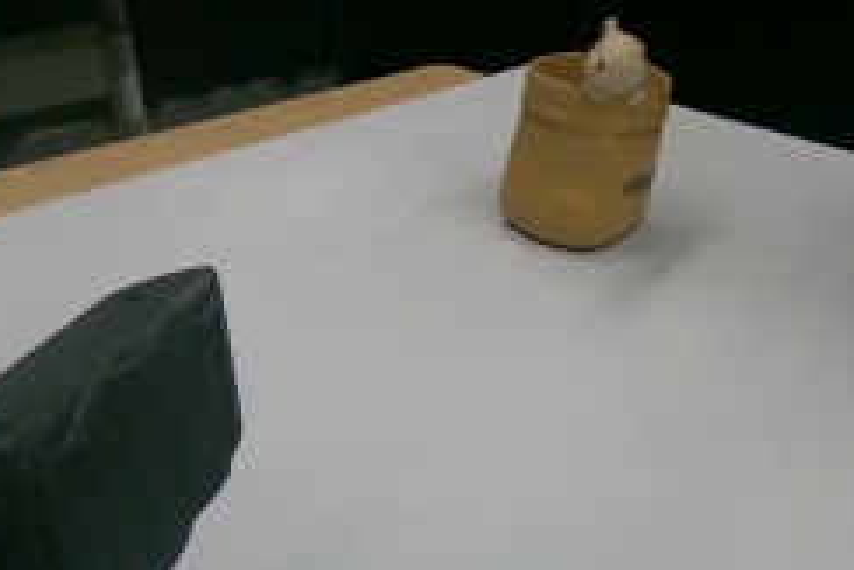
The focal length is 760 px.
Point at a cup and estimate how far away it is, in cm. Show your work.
Pixel: (579, 173)
Edge pixels: (562, 245), (615, 20)
Size in pixels = √((615 - 562)² + (245 - 20)²) = 231 px
Actual size ≈ 10.4 cm
Distance = focal length × actual size / size in pixels = 760 × 10.4 / 231 = 34.2 cm
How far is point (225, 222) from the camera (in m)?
0.37
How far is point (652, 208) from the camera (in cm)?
43.5
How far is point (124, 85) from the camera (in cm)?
163.2
